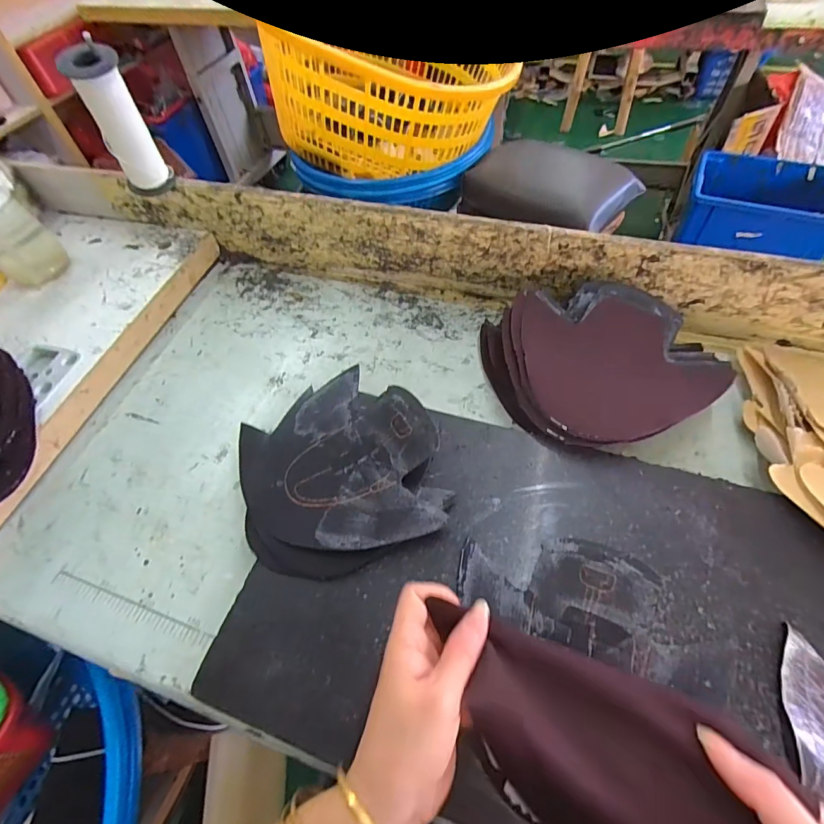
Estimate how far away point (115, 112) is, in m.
0.479
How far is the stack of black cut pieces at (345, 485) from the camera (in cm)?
40.5
